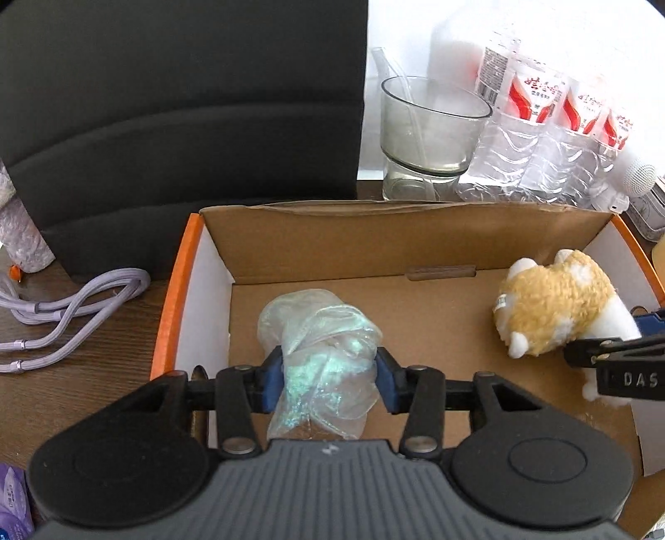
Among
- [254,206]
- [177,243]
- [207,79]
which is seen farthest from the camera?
[177,243]

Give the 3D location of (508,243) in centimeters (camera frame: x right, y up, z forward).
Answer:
(12.7, 2.6, 19.9)

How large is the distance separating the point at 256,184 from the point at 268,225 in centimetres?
2.4

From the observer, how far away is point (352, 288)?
0.699 ft

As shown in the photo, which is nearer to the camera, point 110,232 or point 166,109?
point 166,109

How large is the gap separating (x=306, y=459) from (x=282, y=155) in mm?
140

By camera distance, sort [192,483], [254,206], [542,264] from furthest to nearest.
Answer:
1. [542,264]
2. [254,206]
3. [192,483]

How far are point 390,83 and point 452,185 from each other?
3.80 inches

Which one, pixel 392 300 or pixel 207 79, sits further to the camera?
pixel 392 300

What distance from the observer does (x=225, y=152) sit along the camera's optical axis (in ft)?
0.480

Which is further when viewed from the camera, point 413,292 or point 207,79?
point 413,292

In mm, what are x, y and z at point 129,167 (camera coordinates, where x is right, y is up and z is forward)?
(-118, 65, 144)

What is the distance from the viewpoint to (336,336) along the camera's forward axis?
13.8 cm

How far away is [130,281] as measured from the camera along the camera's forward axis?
0.626ft

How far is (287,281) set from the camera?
21.6cm

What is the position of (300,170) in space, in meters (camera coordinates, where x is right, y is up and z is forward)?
(-0.017, 0.058, 0.158)

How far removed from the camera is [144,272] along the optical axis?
0.189 meters

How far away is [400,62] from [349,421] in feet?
0.839

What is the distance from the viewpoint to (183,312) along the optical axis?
5.09 inches

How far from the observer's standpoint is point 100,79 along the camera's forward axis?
0.322 feet

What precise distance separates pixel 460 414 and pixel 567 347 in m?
0.087

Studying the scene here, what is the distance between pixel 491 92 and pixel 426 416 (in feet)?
0.768

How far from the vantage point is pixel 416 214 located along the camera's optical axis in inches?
6.86
